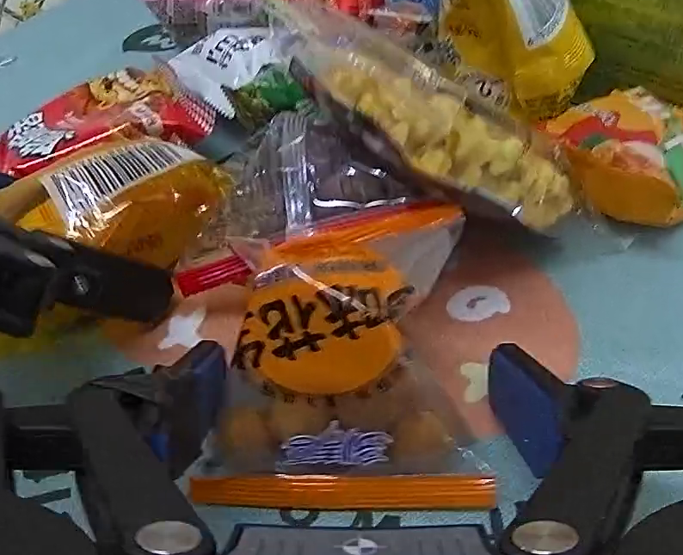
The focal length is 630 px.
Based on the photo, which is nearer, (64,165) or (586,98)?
(64,165)

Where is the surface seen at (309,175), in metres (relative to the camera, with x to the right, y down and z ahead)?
(-0.009, -0.029, 0.182)

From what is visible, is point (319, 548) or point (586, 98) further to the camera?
point (586, 98)

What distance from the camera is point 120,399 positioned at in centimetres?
9.3

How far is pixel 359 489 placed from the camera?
13.9 cm

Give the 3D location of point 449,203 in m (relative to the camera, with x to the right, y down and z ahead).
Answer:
(0.028, -0.019, 0.166)

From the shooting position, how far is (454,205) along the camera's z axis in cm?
16.6

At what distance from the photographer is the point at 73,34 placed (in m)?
0.475

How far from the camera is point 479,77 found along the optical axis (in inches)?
8.70

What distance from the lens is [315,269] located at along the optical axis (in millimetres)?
137

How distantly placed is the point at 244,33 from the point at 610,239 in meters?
0.195

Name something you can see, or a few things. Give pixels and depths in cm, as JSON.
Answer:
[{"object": "yellow bag", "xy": [513, 23], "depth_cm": 19.6}, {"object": "orange packet", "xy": [651, 161], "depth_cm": 18.4}, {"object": "barcode", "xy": [112, 178], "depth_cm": 19.1}]

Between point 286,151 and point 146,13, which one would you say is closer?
point 286,151

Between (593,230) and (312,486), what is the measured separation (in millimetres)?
130

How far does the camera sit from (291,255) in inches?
5.71

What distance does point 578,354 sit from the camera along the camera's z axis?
16.8 cm

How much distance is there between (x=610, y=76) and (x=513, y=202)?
0.413 feet

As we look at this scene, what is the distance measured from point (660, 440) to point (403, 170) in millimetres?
99
